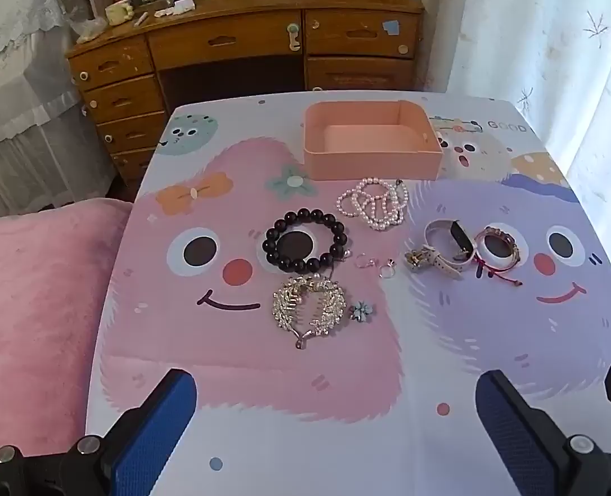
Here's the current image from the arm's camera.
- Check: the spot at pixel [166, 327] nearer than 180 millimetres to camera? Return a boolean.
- False
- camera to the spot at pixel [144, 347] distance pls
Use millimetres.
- About 334 millimetres
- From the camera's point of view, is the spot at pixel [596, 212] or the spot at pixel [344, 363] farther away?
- The spot at pixel [596, 212]
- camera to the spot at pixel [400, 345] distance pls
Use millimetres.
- About 319 millimetres
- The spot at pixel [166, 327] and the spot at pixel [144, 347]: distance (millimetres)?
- About 34 millimetres
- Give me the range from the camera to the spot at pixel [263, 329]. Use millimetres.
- About 339 millimetres
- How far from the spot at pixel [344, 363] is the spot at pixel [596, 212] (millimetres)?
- About 435 millimetres
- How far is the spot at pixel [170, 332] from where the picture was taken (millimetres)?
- About 343 millimetres
